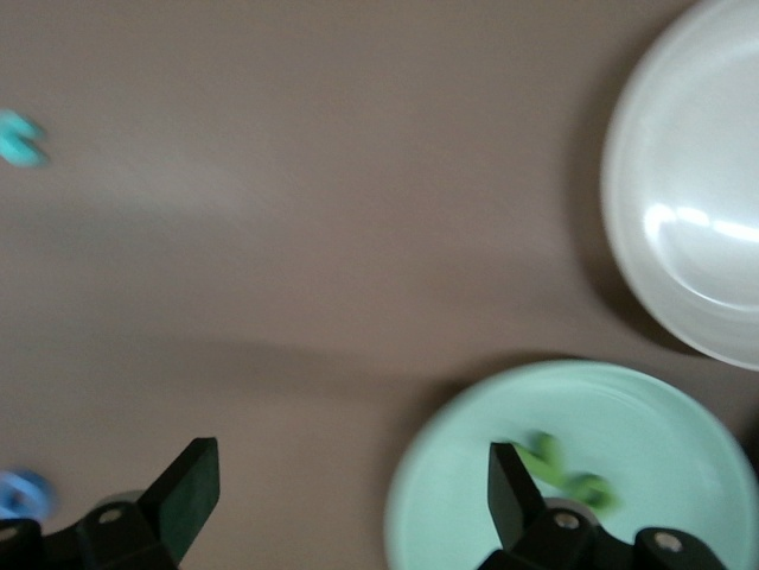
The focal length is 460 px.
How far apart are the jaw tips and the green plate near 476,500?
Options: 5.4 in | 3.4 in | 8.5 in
5.4 in
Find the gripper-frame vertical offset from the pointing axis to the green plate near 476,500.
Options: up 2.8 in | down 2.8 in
down 2.8 in
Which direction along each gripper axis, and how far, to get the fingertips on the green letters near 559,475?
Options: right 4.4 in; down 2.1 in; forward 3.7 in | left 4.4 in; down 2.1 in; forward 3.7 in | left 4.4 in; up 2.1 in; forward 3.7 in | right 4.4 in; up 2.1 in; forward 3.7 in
right 4.4 in; down 2.1 in; forward 3.7 in
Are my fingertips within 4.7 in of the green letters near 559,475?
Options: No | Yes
No
